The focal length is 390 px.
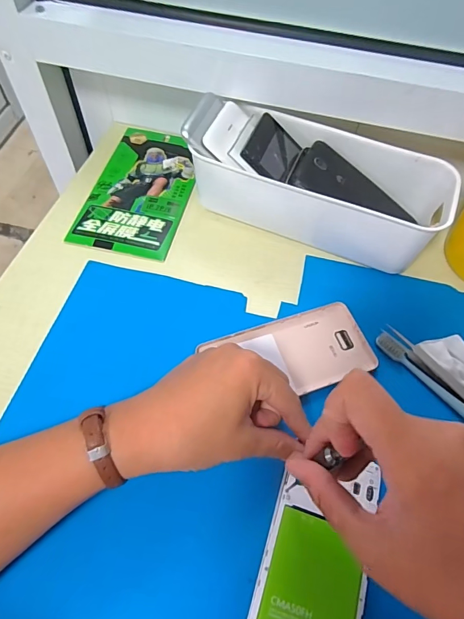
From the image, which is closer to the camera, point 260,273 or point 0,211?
point 260,273

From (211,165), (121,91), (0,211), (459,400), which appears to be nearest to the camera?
(459,400)

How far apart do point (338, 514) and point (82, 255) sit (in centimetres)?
32.2

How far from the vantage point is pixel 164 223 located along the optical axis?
0.42 metres

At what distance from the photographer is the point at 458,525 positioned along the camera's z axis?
0.541 ft

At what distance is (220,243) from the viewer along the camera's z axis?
16.36 inches

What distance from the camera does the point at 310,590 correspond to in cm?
25.7

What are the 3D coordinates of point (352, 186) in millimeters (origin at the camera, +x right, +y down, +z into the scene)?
(119, -122, 390)

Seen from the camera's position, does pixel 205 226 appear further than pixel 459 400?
Yes

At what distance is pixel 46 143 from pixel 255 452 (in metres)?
0.47

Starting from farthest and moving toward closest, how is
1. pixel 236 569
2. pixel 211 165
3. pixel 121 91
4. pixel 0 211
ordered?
1. pixel 0 211
2. pixel 121 91
3. pixel 211 165
4. pixel 236 569

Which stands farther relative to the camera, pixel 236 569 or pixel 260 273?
pixel 260 273

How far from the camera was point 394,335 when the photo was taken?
1.154 feet

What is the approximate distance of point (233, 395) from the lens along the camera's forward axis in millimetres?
249

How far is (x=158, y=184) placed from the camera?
17.65 inches

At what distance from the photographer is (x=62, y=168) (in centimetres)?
53.6

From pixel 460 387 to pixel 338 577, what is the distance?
0.596 feet

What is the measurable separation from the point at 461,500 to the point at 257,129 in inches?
13.56

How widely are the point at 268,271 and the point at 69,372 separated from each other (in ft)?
0.69

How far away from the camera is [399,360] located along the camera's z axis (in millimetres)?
349

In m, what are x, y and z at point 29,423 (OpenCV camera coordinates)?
(-0.164, 0.092, 0.319)

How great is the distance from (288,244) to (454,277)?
6.73 inches

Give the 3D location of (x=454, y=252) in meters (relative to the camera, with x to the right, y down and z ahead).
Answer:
(0.227, -0.058, 0.401)
